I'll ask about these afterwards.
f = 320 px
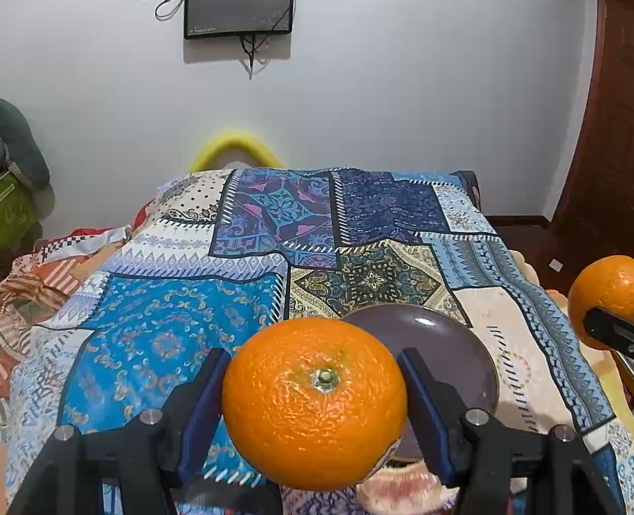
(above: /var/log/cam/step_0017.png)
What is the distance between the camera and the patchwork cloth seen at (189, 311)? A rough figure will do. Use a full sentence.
The camera sees the patchwork cloth seen at (189, 311) at a depth of 34 cm.
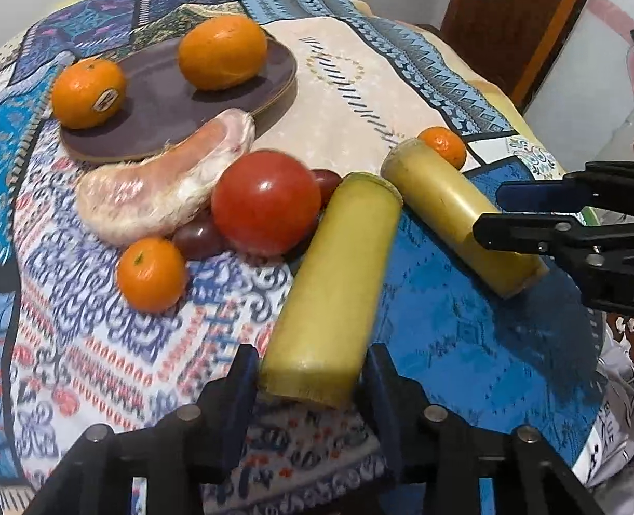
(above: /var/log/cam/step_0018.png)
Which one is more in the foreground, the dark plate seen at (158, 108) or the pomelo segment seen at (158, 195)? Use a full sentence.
Between the dark plate seen at (158, 108) and the pomelo segment seen at (158, 195), the lens is nearest to the pomelo segment.
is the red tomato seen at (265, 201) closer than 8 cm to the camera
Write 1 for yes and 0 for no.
0
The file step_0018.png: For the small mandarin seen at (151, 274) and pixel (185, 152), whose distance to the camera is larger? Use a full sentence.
Given the small mandarin seen at (151, 274) and pixel (185, 152), the farther one from the lens is pixel (185, 152).
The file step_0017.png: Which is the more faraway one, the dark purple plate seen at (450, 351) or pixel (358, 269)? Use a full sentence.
Between the dark purple plate seen at (450, 351) and pixel (358, 269), the more distant from the lens is pixel (358, 269).
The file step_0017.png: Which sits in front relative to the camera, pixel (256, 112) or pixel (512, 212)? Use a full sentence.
In the depth comparison of pixel (256, 112) and pixel (512, 212), the closer one is pixel (256, 112).
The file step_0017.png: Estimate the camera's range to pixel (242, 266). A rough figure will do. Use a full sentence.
The estimated depth of pixel (242, 266) from the camera is 43 cm.
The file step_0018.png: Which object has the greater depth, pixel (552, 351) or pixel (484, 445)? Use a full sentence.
Ranking pixel (552, 351) and pixel (484, 445) by depth, the farther comes out as pixel (552, 351).
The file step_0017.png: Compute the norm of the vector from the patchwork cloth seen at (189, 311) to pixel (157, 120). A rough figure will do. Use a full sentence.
The distance separating the patchwork cloth seen at (189, 311) and pixel (157, 120) is roughly 107 cm.
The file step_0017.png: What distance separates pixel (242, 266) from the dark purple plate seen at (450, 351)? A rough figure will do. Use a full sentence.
The actual distance between pixel (242, 266) and the dark purple plate seen at (450, 351) is close to 29 cm.
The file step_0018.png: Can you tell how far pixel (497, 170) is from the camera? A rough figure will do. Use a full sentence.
From where the picture was taken, pixel (497, 170) is about 21 cm away.
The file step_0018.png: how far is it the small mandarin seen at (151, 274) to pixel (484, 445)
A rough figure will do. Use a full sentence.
Between the small mandarin seen at (151, 274) and pixel (484, 445), the distance is 13 cm.
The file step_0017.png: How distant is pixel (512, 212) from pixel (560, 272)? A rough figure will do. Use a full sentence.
The segment joining pixel (560, 272) and pixel (512, 212) has a length of 51 cm.
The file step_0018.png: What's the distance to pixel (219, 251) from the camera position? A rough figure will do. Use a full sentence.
Pixel (219, 251) is at a depth of 15 cm.
